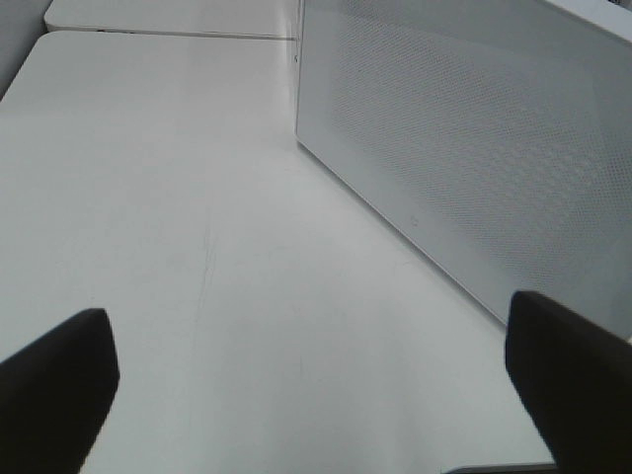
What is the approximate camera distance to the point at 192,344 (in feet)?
1.334

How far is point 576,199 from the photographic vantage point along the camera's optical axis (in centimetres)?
31.7

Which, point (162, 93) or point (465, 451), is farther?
point (162, 93)

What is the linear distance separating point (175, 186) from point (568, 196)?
0.373m

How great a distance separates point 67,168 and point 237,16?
1.248ft

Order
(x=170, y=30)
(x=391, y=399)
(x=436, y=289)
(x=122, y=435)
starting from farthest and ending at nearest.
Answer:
(x=170, y=30), (x=436, y=289), (x=391, y=399), (x=122, y=435)

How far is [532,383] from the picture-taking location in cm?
11.1

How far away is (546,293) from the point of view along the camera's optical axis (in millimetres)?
373

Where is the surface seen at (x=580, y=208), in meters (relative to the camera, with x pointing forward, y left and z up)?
(0.318, -0.172, 0.004)

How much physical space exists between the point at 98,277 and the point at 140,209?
85 mm

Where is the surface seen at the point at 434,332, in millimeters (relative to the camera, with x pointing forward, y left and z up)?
(429, -105, -102)

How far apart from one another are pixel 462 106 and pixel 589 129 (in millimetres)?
89

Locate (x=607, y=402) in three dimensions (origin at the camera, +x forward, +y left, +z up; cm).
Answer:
(8.5, -5.1, -3.3)

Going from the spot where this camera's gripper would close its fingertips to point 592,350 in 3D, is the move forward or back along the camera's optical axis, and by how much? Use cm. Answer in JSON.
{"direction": "back", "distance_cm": 3.1}

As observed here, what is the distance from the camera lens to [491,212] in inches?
14.94

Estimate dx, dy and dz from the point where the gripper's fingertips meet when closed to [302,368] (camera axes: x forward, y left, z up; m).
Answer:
(0.278, 0.009, -0.094)

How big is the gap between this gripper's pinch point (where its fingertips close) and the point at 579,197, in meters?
0.261

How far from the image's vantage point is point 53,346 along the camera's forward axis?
0.319 ft

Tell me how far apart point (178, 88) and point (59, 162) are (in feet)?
0.583

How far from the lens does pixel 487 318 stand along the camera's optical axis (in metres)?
0.441

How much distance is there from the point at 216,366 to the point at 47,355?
1.041 ft

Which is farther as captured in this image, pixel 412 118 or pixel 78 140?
pixel 78 140

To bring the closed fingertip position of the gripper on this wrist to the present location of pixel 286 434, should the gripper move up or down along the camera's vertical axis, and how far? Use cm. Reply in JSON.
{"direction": "down", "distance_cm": 13.1}

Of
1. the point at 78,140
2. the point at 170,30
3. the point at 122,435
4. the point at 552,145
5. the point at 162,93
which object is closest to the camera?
the point at 552,145

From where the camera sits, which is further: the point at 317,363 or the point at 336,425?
the point at 317,363

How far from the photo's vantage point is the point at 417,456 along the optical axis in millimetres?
361

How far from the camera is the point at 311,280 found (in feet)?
1.491
